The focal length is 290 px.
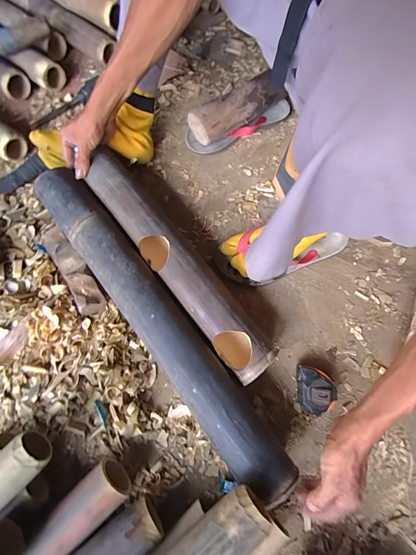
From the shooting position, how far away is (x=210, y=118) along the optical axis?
0.537 m

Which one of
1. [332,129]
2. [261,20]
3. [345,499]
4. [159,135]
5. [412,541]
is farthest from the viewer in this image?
[159,135]

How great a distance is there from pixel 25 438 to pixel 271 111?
70.5 cm

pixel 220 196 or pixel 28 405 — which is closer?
pixel 28 405

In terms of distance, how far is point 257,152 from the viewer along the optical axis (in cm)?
60.9

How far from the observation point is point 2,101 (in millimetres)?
607

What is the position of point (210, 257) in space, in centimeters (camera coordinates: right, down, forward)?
(0.4, -3.6, 53.9)

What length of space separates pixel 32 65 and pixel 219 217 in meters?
0.487

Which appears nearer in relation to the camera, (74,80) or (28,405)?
(28,405)

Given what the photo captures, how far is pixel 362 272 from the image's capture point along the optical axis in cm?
54.7

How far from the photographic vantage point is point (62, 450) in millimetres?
460

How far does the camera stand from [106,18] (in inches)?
21.73

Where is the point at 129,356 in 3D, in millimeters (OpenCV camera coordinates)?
(-131, 133, 494)

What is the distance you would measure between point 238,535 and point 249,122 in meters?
0.652

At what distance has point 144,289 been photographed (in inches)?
17.87

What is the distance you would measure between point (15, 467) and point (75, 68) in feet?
2.399

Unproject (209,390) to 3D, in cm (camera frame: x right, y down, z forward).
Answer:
(0.2, 15.8, 41.2)

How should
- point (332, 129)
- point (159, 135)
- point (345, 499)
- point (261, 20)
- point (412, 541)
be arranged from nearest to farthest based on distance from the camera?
1. point (332, 129)
2. point (345, 499)
3. point (261, 20)
4. point (412, 541)
5. point (159, 135)

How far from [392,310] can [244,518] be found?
0.407 metres

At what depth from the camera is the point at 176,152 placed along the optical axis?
0.607 meters

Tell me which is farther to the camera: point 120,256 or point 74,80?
point 74,80

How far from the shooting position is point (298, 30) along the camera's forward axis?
14.07 inches

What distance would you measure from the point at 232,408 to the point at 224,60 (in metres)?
0.715
